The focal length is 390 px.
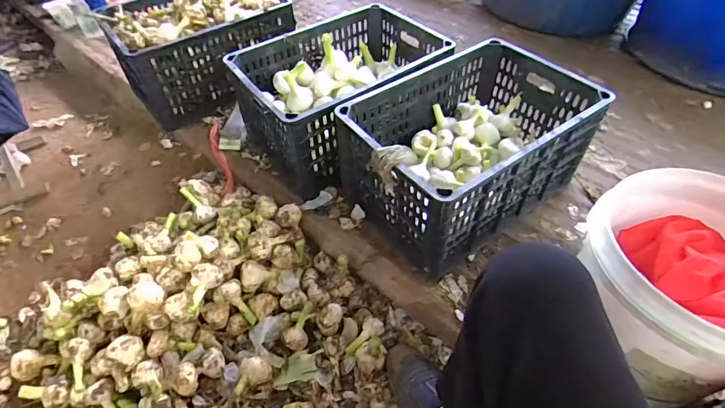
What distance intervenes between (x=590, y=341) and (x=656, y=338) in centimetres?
18.6

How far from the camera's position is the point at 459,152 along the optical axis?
2.836ft

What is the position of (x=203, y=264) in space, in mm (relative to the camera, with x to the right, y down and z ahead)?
(-296, 112, 728)

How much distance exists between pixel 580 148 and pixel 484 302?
0.638m

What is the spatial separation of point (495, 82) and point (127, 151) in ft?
3.722

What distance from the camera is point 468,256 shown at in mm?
812

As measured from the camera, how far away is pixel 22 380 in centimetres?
72.2

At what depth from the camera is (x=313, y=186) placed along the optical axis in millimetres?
901

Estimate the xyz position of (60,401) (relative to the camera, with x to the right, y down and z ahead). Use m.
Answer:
(-0.516, 0.337, 0.669)

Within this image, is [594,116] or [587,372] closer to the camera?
[587,372]

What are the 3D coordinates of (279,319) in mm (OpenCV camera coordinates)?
(-161, 226, 767)

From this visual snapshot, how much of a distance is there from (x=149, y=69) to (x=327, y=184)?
21.10 inches

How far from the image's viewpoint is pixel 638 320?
0.463 m

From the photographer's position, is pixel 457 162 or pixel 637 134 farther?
pixel 637 134

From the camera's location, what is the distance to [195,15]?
3.447 ft

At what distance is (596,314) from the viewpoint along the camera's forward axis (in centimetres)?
34.8

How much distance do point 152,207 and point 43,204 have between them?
31.9 cm

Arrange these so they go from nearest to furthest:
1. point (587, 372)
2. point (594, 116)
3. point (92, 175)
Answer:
point (587, 372) → point (594, 116) → point (92, 175)

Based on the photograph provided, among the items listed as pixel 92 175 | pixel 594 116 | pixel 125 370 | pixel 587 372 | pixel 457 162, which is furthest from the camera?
pixel 92 175

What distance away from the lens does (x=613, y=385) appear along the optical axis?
0.337m

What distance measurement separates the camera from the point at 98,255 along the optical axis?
0.961 meters

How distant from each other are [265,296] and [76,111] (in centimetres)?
122.3

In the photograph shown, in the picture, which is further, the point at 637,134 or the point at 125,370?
the point at 637,134
